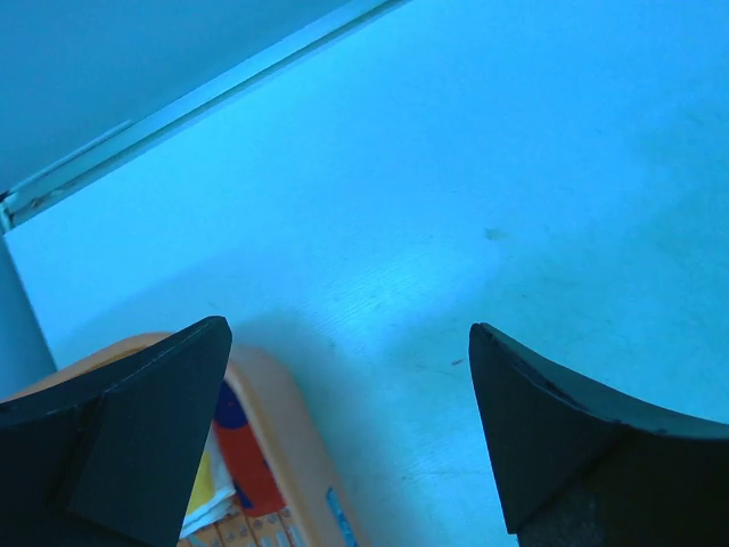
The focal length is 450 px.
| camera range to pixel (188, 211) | 47.0 centimetres. |
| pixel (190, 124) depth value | 47.5 centimetres. |
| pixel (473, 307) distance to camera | 43.2 centimetres. |
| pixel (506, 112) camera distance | 43.8 centimetres. |
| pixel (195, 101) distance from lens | 47.3 centimetres. |
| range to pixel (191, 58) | 43.5 centimetres. |
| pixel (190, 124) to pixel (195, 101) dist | 2.4 centimetres. |
